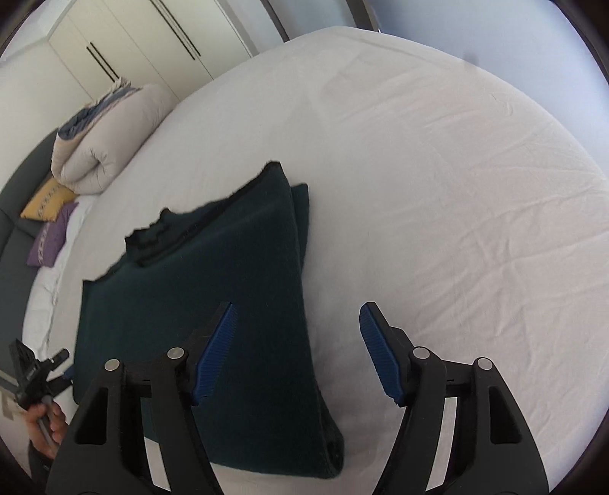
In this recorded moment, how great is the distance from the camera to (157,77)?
4.610 feet

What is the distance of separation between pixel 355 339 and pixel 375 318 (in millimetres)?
63

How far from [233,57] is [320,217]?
2.083m

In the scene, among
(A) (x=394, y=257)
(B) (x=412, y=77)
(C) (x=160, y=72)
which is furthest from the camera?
(C) (x=160, y=72)

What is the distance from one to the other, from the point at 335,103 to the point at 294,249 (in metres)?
0.262

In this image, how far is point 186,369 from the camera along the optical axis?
67mm

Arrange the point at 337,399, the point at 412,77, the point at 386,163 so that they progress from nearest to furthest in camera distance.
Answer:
the point at 337,399
the point at 386,163
the point at 412,77

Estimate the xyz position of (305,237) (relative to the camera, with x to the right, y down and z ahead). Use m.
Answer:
(0.005, -0.009, 0.206)

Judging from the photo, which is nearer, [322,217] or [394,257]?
[394,257]

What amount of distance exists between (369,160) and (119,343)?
1.273 feet

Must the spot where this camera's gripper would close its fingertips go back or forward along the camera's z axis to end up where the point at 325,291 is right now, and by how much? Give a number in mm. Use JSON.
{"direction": "forward", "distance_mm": 50}

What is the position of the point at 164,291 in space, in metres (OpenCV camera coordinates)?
(-0.149, 0.048, 0.227)

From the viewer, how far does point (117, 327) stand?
248mm

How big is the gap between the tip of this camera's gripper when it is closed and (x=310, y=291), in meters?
0.055

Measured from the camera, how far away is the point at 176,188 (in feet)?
1.278

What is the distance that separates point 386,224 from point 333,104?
0.790 feet

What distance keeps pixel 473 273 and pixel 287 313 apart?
138mm

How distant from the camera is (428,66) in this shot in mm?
272

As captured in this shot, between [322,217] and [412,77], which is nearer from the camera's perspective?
[322,217]

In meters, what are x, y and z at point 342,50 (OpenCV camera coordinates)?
(0.116, -0.519, 0.452)

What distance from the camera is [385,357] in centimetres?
7.9

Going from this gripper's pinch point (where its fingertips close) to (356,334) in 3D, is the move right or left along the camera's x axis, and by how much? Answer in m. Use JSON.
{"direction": "right", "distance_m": 0.039}

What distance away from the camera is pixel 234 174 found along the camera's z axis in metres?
0.319

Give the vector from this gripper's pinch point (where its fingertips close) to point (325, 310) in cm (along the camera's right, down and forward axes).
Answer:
(1.8, 1.0, 4.2)

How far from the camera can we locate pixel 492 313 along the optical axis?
113 millimetres

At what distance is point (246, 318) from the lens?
170 millimetres

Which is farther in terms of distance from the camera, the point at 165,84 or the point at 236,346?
the point at 165,84
